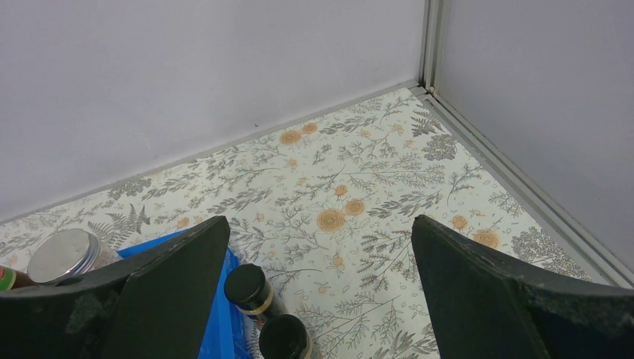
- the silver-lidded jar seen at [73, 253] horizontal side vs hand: left
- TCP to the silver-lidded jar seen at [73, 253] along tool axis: 5.9 centimeters
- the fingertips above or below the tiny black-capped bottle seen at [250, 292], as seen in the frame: above
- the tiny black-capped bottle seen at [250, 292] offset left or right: 6.5 centimeters to the left
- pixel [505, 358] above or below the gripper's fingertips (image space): below
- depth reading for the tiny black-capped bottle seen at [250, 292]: 30.3 centimeters
